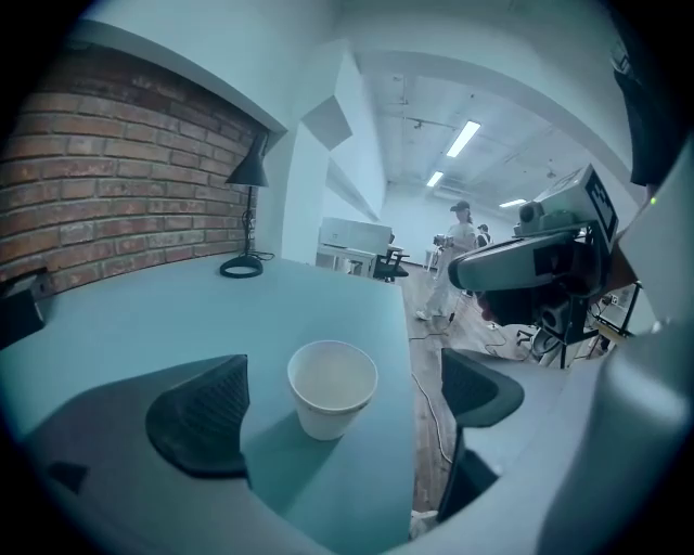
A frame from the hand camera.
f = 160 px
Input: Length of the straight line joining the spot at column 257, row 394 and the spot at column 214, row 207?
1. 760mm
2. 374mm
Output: 1. 760mm
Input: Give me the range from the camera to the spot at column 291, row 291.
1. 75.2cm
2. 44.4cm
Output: 2. 44.4cm
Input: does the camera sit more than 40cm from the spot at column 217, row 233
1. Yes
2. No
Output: 1. Yes
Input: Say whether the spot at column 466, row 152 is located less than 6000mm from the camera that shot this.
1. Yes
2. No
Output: 1. Yes
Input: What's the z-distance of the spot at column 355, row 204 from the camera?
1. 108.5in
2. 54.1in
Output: 1. 108.5in
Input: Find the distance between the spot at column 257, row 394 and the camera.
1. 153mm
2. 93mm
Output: 1. 153mm
